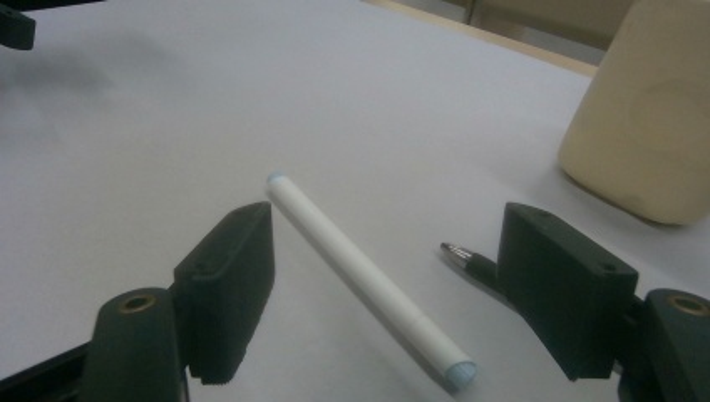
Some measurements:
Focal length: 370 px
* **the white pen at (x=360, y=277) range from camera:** 17.2 centimeters
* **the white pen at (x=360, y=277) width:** 1.2 centimeters
